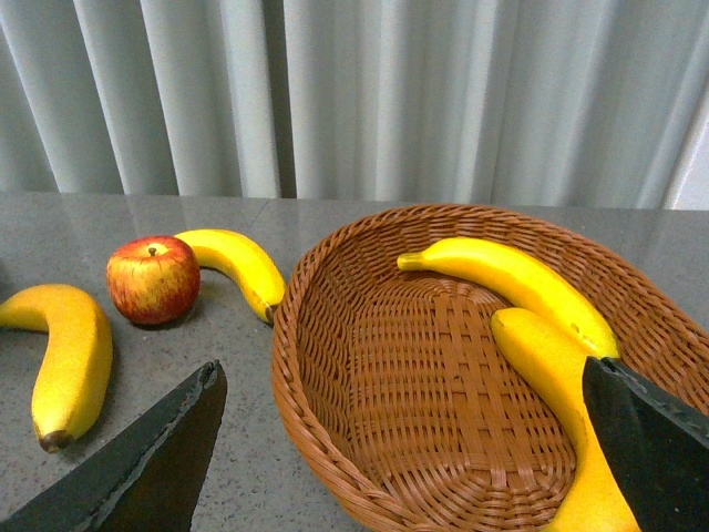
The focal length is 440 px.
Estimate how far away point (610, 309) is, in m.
0.328
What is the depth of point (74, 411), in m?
0.258
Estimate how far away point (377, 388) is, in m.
0.298
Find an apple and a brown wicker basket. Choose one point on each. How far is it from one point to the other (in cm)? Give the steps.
Apple: pixel (153, 270), depth ≈ 34.4 cm
Brown wicker basket: pixel (407, 415), depth ≈ 27.9 cm
Offset in the image plane ≈ 21.2 cm
Depth offset = 34.4 - 27.9 = 6.5 cm
Total distance = √(offset in the image plane² + depth offset²) = √(21.2² + 6.5²) = 22.2 cm
